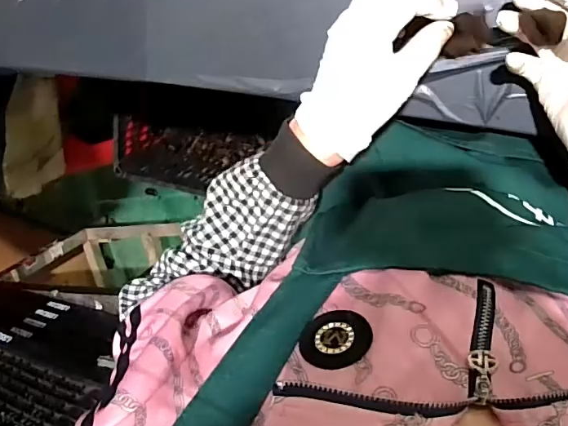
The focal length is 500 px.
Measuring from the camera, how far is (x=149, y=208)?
152.8cm

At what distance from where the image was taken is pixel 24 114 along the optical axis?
84.5 cm

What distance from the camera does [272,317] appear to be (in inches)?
9.79

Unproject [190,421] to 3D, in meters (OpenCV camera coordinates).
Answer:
(-0.042, 0.096, 0.211)

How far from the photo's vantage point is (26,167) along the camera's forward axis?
0.88 meters

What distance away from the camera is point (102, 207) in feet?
5.25

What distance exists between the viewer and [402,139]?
0.43 meters

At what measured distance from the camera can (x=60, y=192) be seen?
161.2 centimetres

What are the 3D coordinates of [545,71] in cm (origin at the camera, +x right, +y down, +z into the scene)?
(20.1, -10.2, 33.6)

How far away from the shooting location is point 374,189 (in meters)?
0.42

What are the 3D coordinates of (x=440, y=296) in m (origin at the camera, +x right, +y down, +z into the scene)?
(0.075, 0.042, 0.235)

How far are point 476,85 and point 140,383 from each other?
1.121 feet

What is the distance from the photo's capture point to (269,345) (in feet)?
0.77

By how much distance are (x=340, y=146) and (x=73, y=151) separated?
904mm
